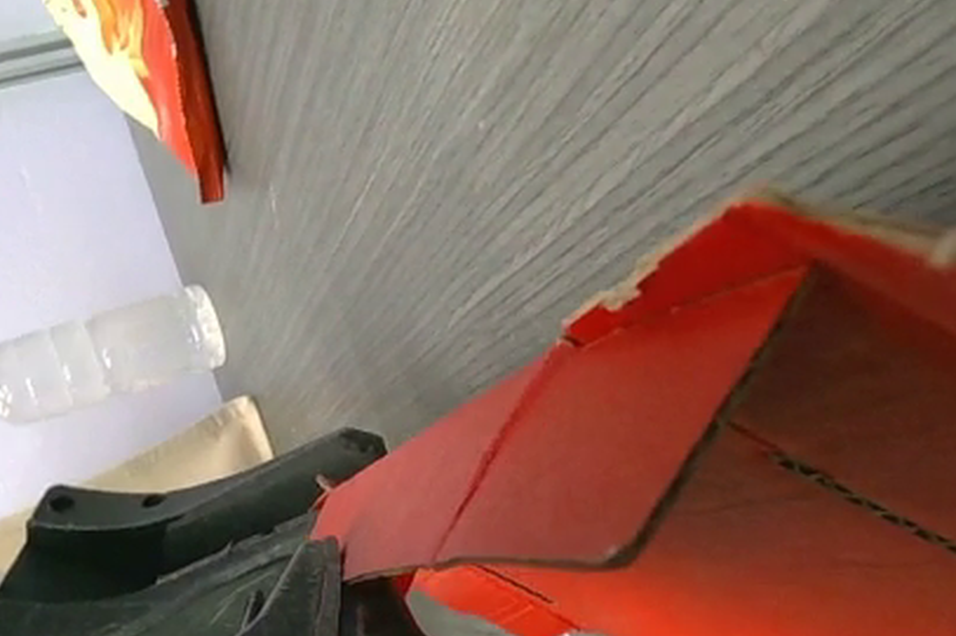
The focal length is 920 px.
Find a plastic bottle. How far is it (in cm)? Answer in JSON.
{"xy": [50, 371], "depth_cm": 64.9}
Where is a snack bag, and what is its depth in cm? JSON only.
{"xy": [123, 43], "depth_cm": 51.5}
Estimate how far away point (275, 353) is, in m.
0.512
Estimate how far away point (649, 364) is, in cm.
8.9
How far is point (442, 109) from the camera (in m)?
0.215
